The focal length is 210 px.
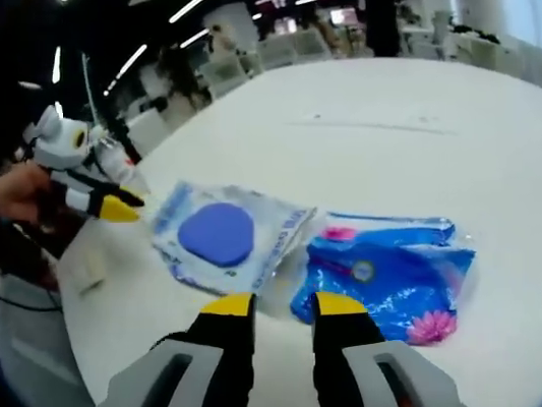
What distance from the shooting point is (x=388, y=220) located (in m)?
0.18

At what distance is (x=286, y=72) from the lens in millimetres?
771

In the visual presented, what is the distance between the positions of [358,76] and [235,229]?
552 mm

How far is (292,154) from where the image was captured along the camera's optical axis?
31.2 cm

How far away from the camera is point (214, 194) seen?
0.28 m

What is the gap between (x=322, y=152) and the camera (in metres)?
0.29

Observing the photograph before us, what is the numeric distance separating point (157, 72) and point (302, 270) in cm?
477.7

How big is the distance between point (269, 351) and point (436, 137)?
1.081ft

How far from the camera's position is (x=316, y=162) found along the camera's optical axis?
278 millimetres

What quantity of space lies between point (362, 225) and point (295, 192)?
3.59 inches

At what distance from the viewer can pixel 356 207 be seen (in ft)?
0.68

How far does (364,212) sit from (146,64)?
16.325 feet

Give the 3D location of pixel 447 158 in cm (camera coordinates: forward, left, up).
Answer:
(20.0, -22.3, 5.5)

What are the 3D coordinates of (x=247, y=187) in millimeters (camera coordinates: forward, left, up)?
(290, 31, 21)

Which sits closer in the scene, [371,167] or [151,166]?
[371,167]

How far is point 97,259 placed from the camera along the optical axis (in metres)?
0.30

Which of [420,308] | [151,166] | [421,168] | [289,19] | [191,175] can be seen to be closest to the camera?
[420,308]

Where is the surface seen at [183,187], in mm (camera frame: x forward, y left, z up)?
(288, 124, 22)

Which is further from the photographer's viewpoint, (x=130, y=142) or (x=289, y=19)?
(x=289, y=19)

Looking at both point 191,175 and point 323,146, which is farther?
point 191,175

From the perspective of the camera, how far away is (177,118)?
138.66 inches

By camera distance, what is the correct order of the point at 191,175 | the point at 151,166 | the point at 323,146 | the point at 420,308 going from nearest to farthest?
the point at 420,308 < the point at 323,146 < the point at 191,175 < the point at 151,166

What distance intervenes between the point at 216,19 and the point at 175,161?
4.29 meters
